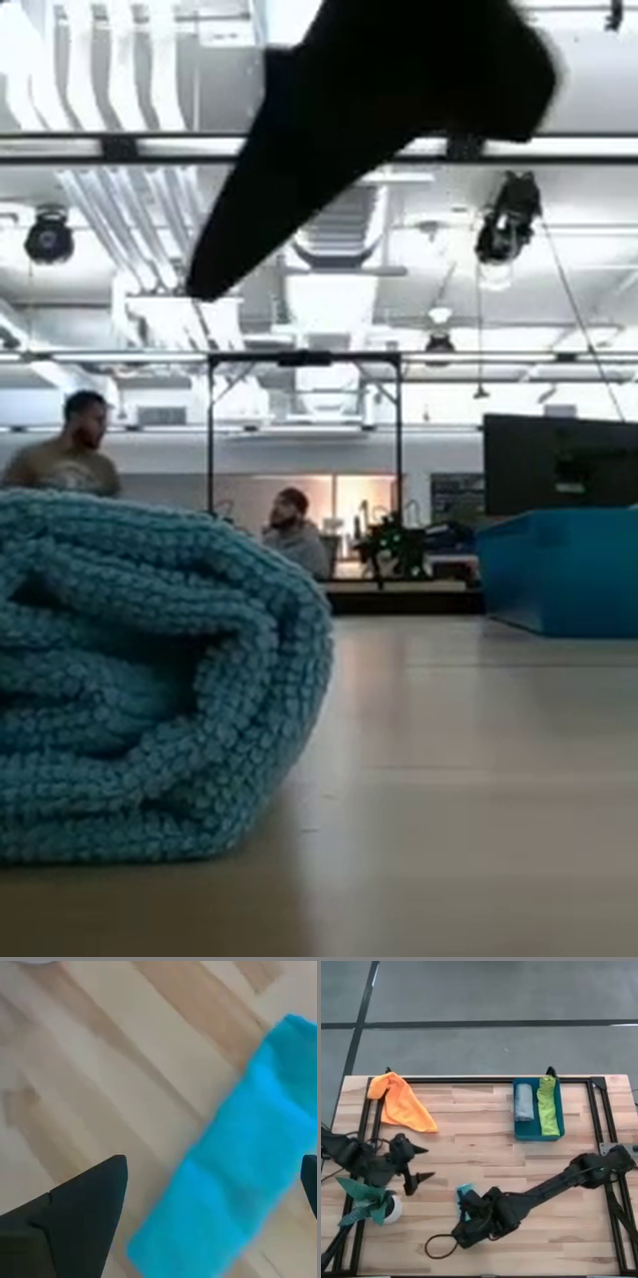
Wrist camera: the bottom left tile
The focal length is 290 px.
Going 59 mm along the direction the fingers point: short of the turquoise towel @ <255, 1145> still? Answer yes or no.
=> yes
hand lined up w/ the turquoise towel @ <255, 1145> to within 20 mm? Answer yes or no.
=> no
